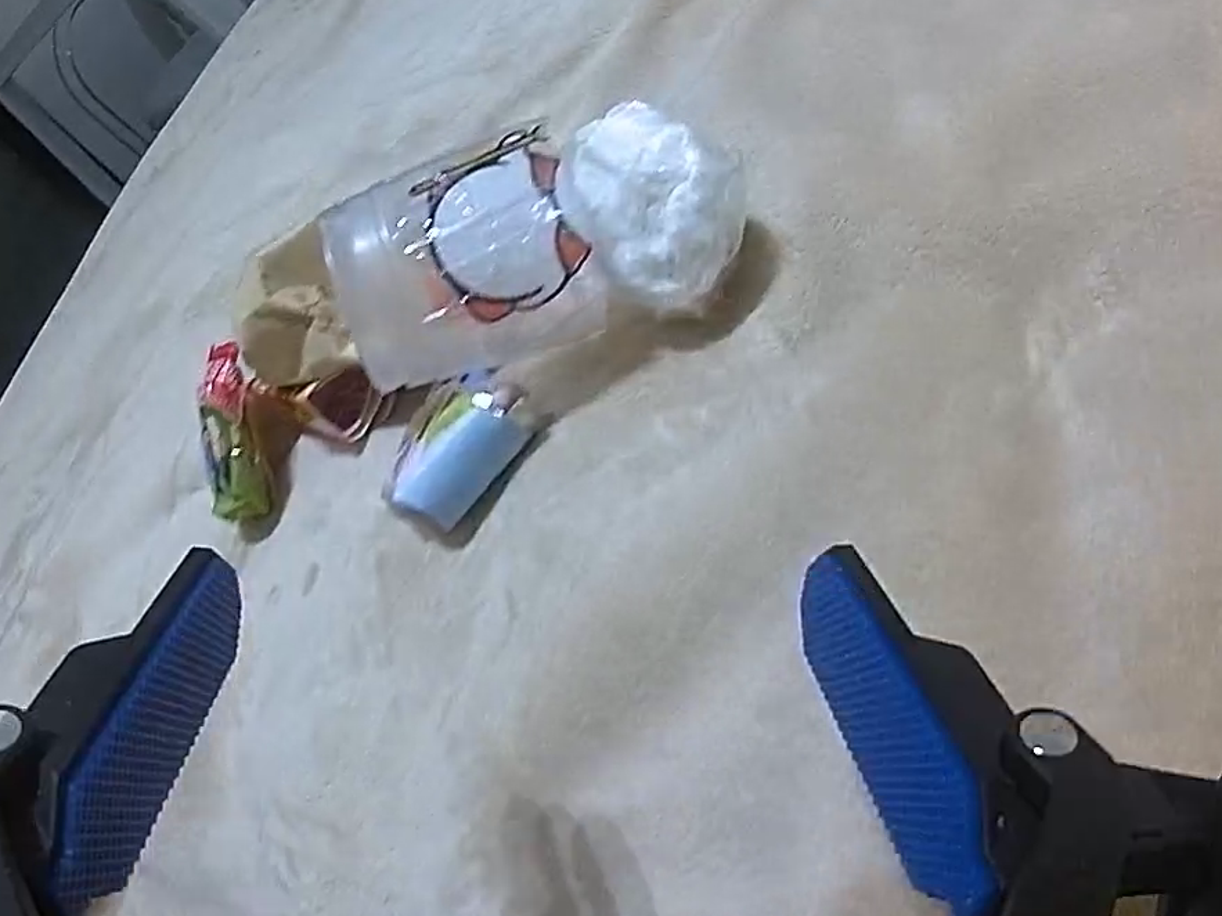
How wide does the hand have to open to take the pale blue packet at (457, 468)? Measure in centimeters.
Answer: 3.0 cm
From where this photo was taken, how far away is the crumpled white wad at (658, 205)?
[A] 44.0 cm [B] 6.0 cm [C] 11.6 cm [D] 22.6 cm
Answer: [D]
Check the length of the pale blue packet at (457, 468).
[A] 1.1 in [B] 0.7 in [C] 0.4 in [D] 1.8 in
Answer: [D]
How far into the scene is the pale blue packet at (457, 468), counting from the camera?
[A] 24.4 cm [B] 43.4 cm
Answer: [A]
